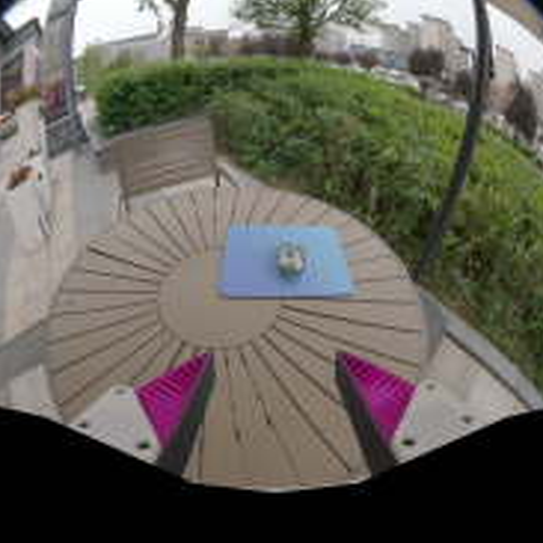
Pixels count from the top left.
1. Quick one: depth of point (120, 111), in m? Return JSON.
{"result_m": 2.32}
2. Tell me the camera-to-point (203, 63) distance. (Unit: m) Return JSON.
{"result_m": 2.59}
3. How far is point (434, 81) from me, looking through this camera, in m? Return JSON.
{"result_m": 3.43}
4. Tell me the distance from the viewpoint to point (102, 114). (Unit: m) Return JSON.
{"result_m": 2.28}
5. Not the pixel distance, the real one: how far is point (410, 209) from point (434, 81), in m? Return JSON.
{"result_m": 4.77}
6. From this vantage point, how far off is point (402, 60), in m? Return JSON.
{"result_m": 3.73}
